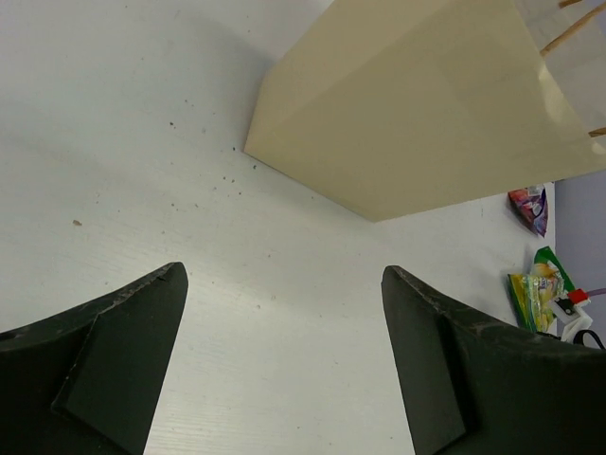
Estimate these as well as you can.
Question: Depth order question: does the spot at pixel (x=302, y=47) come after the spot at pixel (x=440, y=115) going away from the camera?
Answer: Yes

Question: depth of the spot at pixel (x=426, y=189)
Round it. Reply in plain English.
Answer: I'd say 39cm.

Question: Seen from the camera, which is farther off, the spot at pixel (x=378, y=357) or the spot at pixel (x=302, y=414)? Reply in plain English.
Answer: I think the spot at pixel (x=378, y=357).

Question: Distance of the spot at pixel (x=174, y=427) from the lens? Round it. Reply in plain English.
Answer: Around 33cm.

